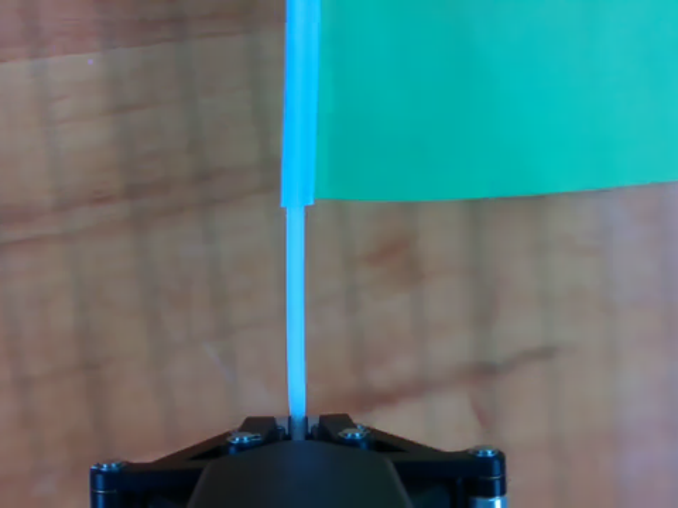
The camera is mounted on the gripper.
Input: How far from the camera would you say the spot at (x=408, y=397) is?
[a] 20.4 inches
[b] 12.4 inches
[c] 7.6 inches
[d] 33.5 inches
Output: a
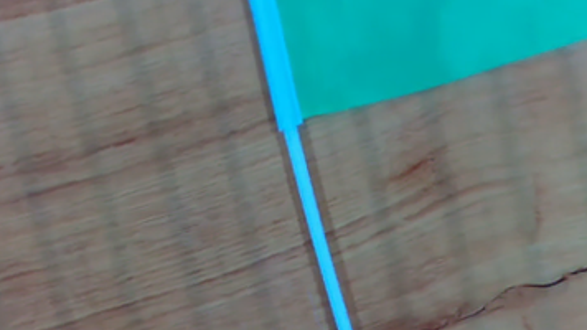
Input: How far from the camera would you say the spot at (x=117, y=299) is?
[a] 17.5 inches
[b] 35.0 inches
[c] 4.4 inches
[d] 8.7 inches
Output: a
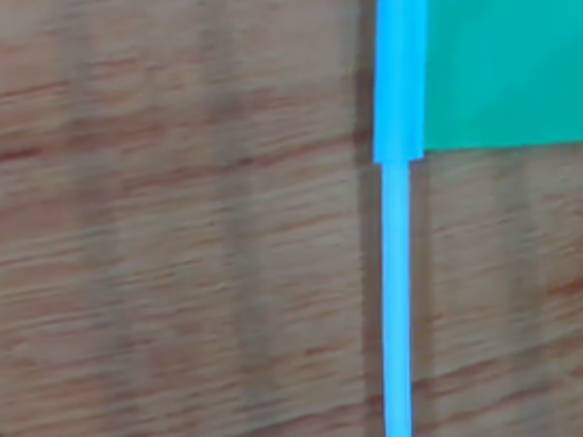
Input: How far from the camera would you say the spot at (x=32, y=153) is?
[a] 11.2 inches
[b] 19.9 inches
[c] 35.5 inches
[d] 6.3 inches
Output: a
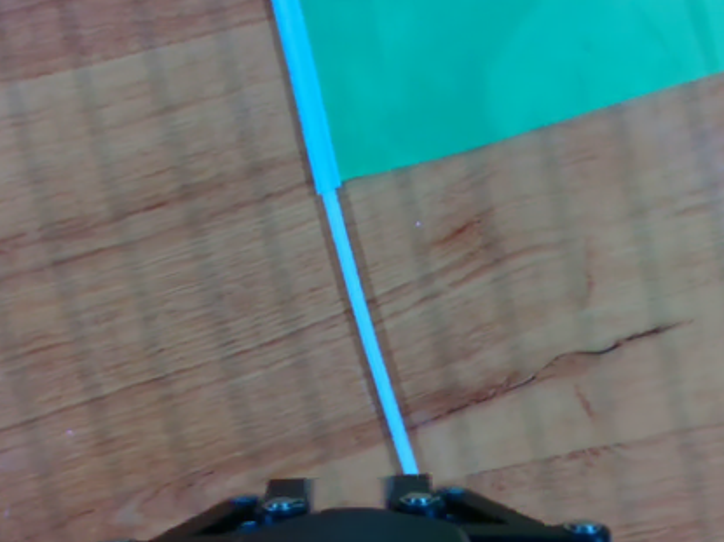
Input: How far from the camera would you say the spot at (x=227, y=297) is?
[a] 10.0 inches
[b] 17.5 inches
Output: b
